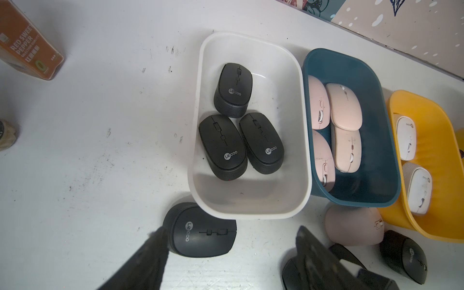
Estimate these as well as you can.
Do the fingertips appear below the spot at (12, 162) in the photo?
yes
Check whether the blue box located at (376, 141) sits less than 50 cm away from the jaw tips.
yes
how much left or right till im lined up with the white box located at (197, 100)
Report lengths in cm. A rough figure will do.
4 cm to the left
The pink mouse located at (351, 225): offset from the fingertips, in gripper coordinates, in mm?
190 mm to the right, 138 mm down, 110 mm forward
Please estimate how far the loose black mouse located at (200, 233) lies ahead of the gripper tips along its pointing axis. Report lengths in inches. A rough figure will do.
3 in
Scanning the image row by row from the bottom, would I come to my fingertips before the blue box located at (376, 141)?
yes
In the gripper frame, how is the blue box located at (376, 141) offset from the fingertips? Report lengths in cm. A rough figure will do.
27 cm to the right, 4 cm down, 20 cm forward
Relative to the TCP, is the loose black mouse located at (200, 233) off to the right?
no
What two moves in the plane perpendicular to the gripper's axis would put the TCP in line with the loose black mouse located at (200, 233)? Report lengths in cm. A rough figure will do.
4 cm to the left, 10 cm down
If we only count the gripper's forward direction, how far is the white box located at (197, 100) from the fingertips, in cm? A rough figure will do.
14 cm
